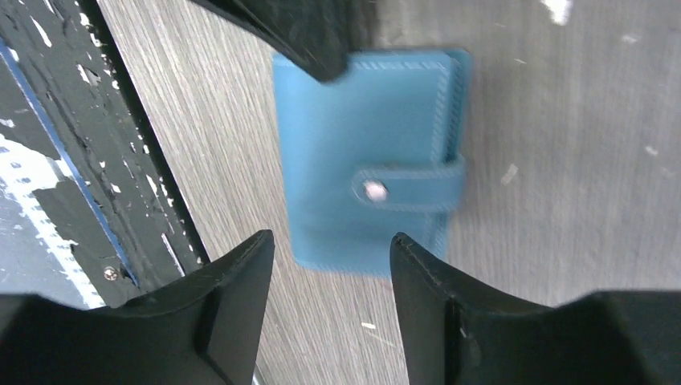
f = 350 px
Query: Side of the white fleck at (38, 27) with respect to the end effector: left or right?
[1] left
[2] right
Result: 1
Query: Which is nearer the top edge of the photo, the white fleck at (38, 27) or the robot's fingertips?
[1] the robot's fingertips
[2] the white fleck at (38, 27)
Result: 2
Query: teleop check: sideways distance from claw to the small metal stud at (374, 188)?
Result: Right: 1.8 cm
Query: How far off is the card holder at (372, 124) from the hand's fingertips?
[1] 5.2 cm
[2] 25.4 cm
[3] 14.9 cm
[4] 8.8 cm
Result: 1
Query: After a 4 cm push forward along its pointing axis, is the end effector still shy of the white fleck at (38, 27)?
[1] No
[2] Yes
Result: 2
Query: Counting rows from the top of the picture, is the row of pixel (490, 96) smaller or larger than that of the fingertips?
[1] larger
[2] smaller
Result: 2
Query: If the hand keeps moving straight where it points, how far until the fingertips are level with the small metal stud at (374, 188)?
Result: 0.8 cm
